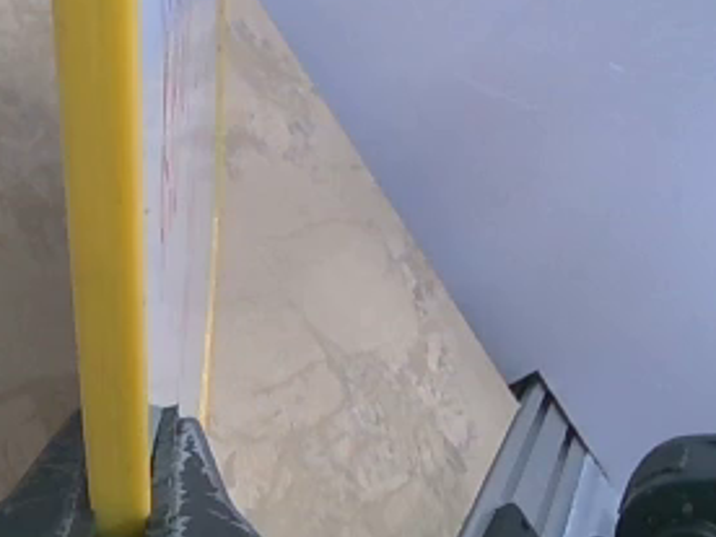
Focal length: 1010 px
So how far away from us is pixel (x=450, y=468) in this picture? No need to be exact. 58cm or so.
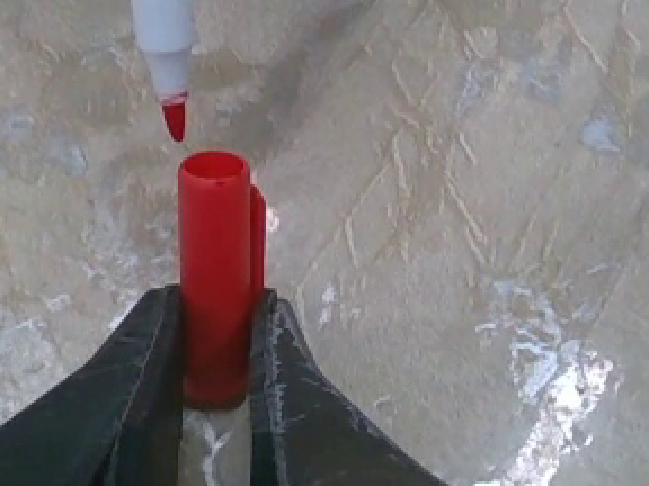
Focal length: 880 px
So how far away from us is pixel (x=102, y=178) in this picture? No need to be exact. 16cm or so.
